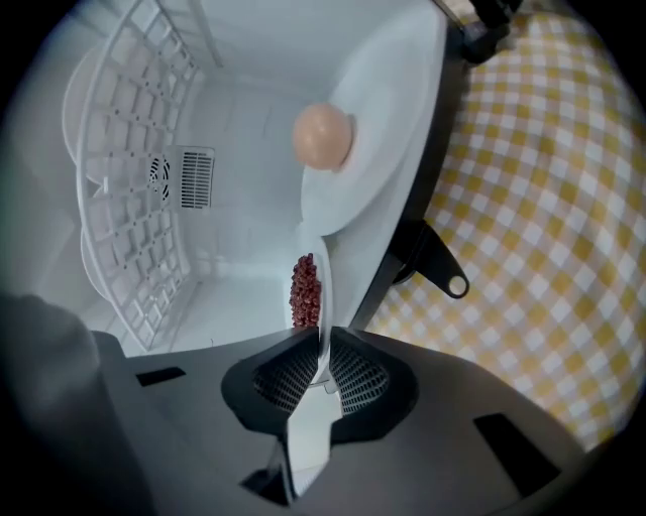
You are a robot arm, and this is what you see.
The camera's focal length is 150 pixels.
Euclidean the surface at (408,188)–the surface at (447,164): 6.7cm
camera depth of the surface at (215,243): 24.1cm
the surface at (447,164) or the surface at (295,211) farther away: the surface at (295,211)
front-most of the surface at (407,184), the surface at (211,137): the surface at (407,184)
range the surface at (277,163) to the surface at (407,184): 21.2cm
